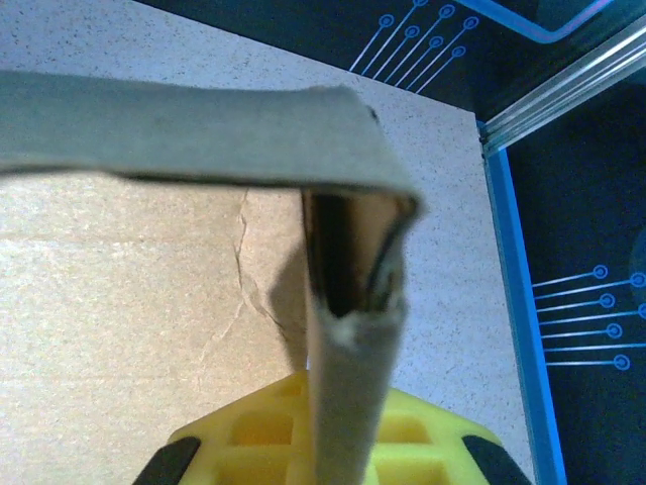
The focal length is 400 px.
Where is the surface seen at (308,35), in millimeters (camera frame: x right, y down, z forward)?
(-19, -249, 465)

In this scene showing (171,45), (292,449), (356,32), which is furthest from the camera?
(356,32)

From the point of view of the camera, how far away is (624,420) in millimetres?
453

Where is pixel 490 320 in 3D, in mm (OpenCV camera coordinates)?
(215, 96, 512)

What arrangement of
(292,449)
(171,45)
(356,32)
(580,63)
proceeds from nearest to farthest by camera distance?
(292,449)
(171,45)
(356,32)
(580,63)

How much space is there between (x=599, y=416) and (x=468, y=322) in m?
0.191

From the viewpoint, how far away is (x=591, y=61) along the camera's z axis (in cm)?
49.6

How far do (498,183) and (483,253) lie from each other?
138 mm

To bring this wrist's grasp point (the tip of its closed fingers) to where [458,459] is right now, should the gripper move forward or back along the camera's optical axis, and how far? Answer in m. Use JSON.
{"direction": "back", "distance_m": 0.036}

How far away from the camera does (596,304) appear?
49.4 centimetres

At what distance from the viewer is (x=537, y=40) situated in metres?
0.484

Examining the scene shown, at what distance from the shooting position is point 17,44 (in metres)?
0.348

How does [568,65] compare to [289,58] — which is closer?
[289,58]

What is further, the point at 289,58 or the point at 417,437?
the point at 289,58

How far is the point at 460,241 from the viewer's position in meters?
0.527

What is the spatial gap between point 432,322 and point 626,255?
9.77 inches

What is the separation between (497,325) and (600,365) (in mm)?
126

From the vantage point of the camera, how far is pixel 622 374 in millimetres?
460

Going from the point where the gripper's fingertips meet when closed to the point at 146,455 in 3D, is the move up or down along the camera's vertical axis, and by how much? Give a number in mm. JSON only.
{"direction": "down", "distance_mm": 110}

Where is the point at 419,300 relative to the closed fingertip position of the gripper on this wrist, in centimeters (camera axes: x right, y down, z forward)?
(11.1, 2.9, 37.6)

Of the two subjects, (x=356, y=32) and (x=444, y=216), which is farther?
(x=444, y=216)

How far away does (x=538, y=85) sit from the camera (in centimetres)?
56.0

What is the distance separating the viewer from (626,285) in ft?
1.531

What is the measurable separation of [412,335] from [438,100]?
35.5cm

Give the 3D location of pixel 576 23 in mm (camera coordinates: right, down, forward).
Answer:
(297, -262, 460)

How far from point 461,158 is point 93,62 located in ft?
1.541

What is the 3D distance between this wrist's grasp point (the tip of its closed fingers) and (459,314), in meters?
0.434
